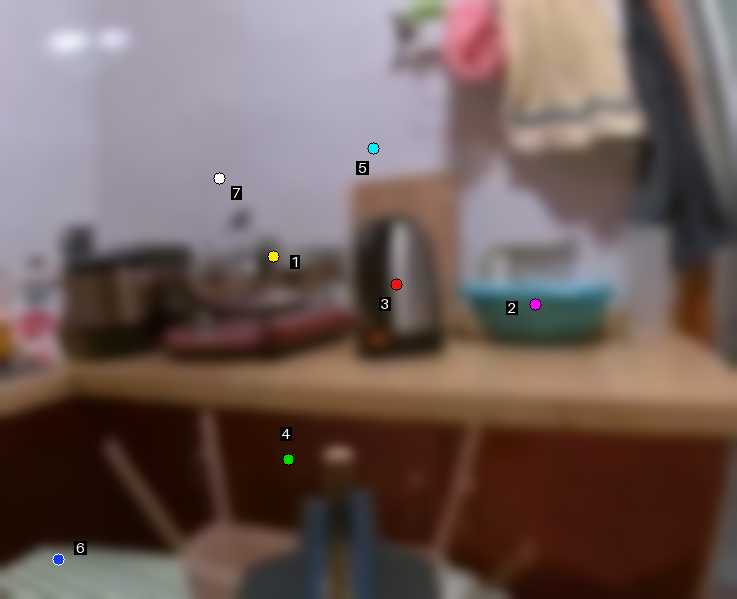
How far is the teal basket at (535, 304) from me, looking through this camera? 86.0 cm.
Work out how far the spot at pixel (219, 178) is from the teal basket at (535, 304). 95.7 cm.
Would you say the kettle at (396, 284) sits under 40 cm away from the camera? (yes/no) No.
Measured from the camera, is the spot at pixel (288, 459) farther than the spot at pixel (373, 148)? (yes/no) No.
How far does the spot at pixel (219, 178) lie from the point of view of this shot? 143.0 cm.
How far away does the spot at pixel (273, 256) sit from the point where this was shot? 79.8 cm.
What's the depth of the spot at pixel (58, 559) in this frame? 55.5 cm.
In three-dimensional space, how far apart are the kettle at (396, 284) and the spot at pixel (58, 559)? 63.6 cm.
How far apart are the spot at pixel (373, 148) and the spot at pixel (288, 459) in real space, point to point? 79.6 cm.
